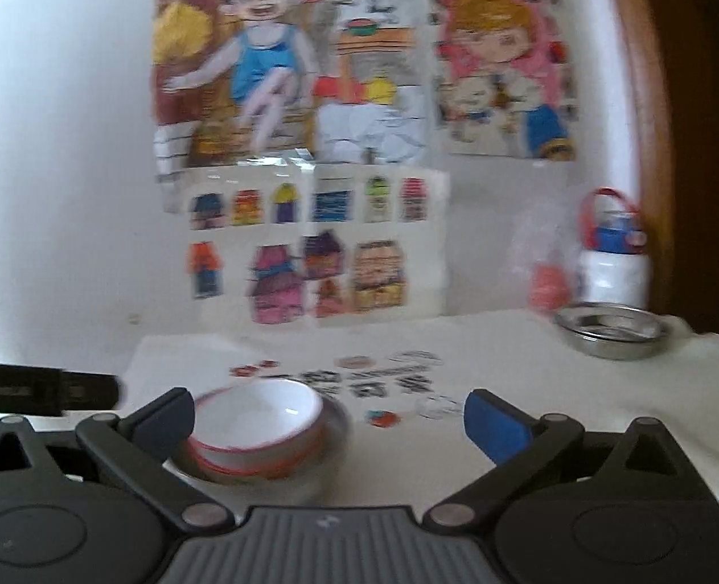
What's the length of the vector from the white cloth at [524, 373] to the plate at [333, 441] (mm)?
264 mm
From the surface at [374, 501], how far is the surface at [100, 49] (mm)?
651 mm
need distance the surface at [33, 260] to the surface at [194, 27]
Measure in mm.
420 mm
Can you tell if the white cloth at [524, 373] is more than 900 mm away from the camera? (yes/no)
no
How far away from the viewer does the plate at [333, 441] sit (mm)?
243 mm
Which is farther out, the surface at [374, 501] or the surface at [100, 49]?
the surface at [100, 49]
